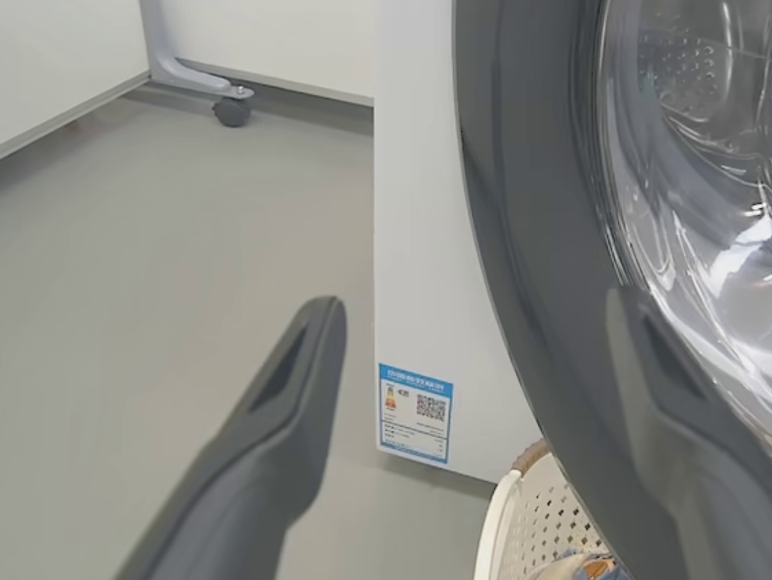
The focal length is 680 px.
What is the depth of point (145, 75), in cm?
121.0
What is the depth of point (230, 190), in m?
1.02
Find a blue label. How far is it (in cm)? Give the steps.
Position in the image: (416, 411)
Opposite edges: (378, 412), (450, 417)
Size in pixels = √((450 - 378)² + (417 - 412)²) = 72 px
Real size ≈ 6.4 cm
Distance from the camera = focal length · real size / size in pixels = 680 · 6.4 / 72 = 60.4 cm
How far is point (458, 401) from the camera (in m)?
0.55
